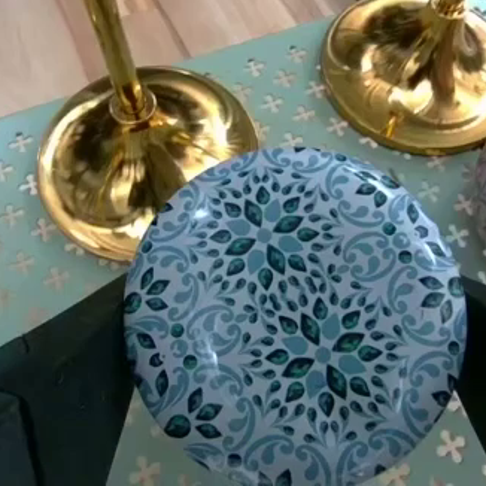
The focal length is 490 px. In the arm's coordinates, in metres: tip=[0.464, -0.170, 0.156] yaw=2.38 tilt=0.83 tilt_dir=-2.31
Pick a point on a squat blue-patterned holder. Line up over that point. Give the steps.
Squat blue-patterned holder: at (297, 315)
Where the gripper would land: (300, 299)
Offset right in the image ≈ -0.002 m
Offset up in the image ≈ -0.009 m
Image right, in the arm's axes = (cos(yaw), sin(yaw)) = (cos(2.38), sin(2.38)) = (-0.724, 0.690)
Image up, in the arm's axes = (-sin(yaw), cos(yaw)) = (-0.690, -0.724)
Move = offset right * image right + offset up * image up = -0.002 * (-0.724, 0.690) + (-0.009) * (-0.690, -0.724) = (0.008, 0.005) m
New position = tip + move = (0.464, -0.170) + (0.008, 0.005) = (0.472, -0.165) m
Length of the move = sqrt(0.008^2 + 0.005^2) = 0.009 m
Lined up before moving (within 0.02 m)? 0.009 < 0.02, so yes
